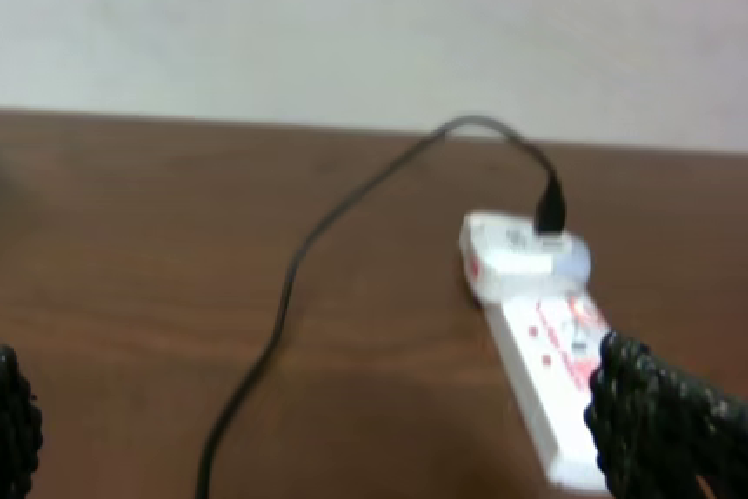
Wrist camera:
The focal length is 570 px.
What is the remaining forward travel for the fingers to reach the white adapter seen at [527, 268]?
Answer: Roughly 21.7 centimetres.
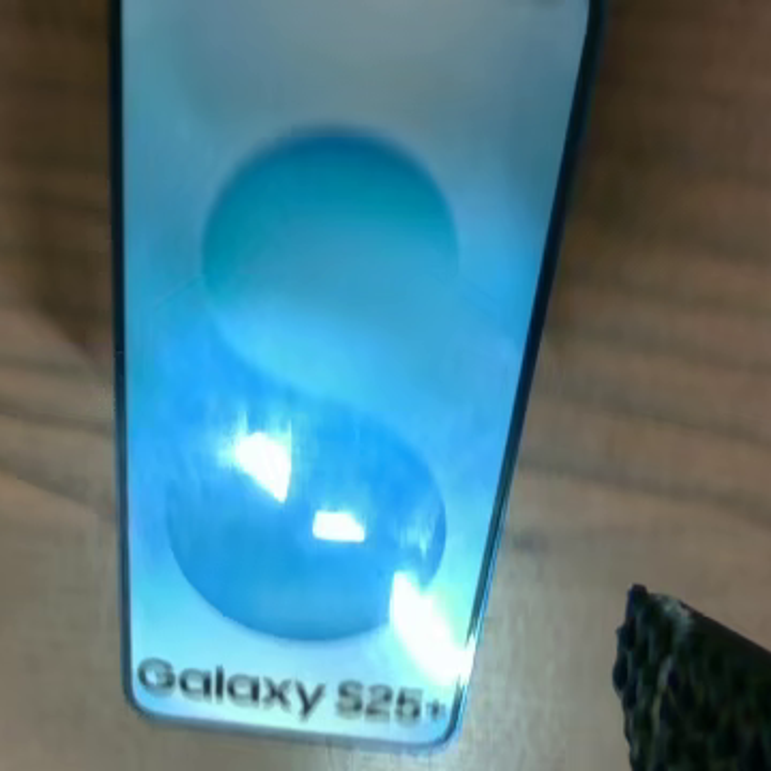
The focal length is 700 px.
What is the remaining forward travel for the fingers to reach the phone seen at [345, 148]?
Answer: Roughly 4.5 centimetres.
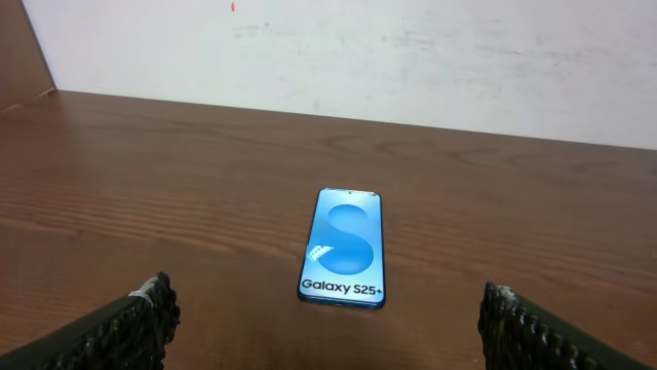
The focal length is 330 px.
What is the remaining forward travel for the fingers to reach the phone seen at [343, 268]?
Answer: Roughly 16.9 centimetres.
